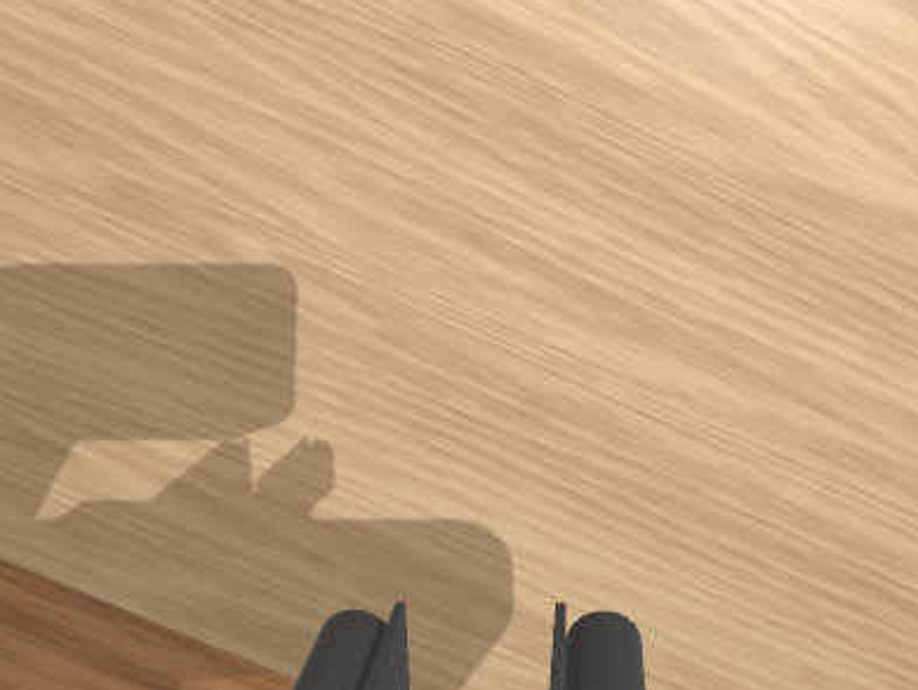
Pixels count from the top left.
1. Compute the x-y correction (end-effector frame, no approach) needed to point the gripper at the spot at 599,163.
11mm right / 17mm up.
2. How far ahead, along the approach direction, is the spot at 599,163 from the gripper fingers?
224mm.
